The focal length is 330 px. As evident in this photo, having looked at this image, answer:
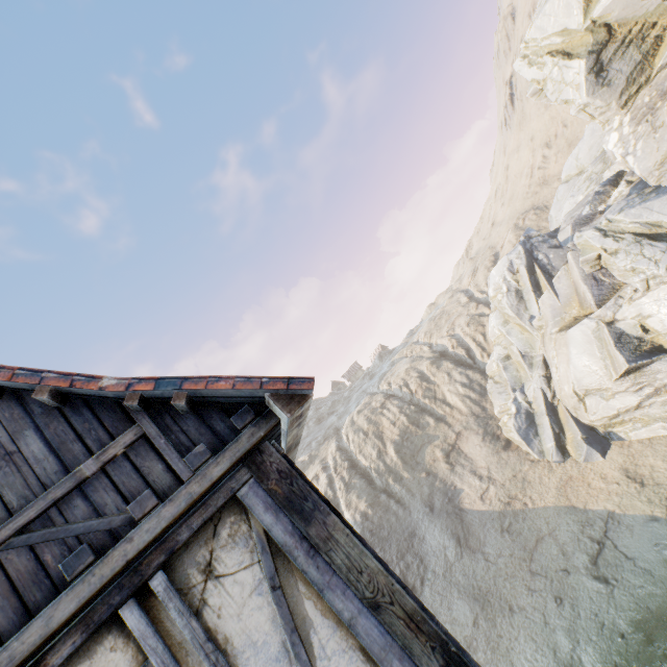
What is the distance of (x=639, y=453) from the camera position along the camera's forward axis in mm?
16719

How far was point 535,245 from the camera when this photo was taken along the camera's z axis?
1000 inches

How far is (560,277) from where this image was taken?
2325 centimetres

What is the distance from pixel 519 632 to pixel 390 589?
19156 mm

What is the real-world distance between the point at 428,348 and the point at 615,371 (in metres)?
29.1

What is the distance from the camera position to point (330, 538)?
7.95 ft

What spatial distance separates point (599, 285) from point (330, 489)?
98.8 feet

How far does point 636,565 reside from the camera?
13.5m

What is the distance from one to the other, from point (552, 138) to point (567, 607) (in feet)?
174

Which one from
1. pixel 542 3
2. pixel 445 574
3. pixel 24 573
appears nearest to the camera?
pixel 24 573

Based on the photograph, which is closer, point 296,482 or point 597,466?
point 296,482

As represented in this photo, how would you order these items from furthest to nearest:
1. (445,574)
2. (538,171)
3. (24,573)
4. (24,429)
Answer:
(538,171), (445,574), (24,429), (24,573)

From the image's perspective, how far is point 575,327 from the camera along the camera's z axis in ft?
69.4

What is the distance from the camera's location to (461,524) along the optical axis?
22.3m

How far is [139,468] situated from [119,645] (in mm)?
992

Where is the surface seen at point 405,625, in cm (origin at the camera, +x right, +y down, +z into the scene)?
(49, 197, 225)

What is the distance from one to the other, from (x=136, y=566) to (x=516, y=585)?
21302 millimetres

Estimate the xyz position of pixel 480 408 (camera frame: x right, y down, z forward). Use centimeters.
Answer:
(1297, 655, 2933)

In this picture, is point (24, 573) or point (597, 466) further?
point (597, 466)

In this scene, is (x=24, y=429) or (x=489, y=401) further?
(x=489, y=401)

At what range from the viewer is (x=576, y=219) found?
75.4 ft

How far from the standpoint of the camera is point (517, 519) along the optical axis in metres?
19.8

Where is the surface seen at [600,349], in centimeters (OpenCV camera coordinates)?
(1566, 95, 1953)
